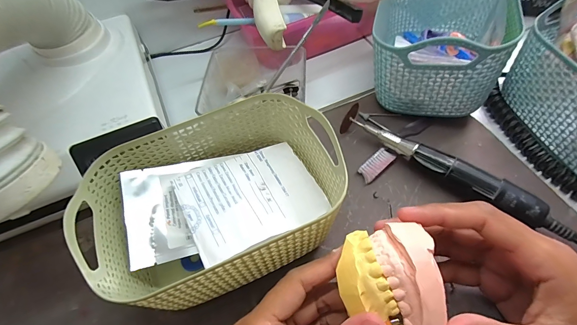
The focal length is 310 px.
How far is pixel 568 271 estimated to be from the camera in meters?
0.16

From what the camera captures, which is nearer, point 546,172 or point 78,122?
point 78,122

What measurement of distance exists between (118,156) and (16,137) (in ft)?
0.20

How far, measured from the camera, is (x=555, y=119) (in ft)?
0.90

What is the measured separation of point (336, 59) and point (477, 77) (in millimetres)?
165

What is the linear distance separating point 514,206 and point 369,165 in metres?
0.12

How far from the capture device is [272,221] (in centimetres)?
22.7

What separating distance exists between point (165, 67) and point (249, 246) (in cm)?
28.8

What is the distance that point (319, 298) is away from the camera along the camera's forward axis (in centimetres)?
19.3

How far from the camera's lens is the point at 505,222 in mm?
171

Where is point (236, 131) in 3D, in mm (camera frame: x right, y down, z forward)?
(-44, -26, 261)

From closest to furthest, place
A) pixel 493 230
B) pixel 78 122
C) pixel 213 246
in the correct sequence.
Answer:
pixel 493 230 < pixel 213 246 < pixel 78 122

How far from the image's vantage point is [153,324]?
0.748 feet

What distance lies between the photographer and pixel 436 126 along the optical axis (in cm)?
31.7

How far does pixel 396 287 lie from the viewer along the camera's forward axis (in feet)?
0.54

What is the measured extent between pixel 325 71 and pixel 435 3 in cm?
15.0

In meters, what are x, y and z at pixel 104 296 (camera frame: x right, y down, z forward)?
(-0.102, 0.074, 0.167)

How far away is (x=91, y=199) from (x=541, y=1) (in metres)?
0.54

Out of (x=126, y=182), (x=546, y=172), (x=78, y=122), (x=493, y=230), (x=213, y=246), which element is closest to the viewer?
(x=493, y=230)

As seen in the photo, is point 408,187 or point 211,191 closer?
point 211,191

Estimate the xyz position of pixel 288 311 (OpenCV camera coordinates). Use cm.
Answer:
(0.0, 8.5, 17.5)

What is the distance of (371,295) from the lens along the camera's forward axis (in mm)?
165

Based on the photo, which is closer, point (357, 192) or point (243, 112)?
point (243, 112)
